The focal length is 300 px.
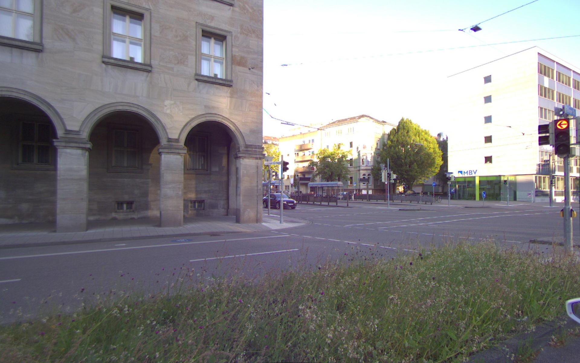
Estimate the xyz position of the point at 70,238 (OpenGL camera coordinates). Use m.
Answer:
(-7.40, -1.76, -9.91)

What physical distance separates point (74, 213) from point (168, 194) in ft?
11.2

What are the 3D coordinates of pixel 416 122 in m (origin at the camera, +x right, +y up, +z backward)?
(25.42, 12.10, -60.83)

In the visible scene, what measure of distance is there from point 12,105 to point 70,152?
479 centimetres

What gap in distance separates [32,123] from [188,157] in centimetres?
700

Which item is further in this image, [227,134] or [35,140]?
[227,134]

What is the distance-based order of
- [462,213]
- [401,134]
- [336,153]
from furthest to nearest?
[336,153] → [401,134] → [462,213]

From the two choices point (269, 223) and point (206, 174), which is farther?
point (206, 174)

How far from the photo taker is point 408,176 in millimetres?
58291

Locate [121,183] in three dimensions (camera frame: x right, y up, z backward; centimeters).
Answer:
(-871, -1, -1516)

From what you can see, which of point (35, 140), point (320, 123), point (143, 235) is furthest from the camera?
point (320, 123)

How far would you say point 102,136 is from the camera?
14780 millimetres

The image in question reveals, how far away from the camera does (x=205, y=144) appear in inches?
689

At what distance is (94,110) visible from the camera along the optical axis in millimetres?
11696

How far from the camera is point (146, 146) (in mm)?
15770

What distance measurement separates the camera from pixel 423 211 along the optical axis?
2105cm

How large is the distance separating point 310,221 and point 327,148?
4705cm

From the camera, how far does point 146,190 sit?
1576 cm

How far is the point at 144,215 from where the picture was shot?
1570cm

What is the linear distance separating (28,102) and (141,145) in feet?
16.5

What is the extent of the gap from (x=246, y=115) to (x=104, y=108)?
237 inches

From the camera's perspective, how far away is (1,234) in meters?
10.1

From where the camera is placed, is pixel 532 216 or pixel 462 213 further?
pixel 462 213
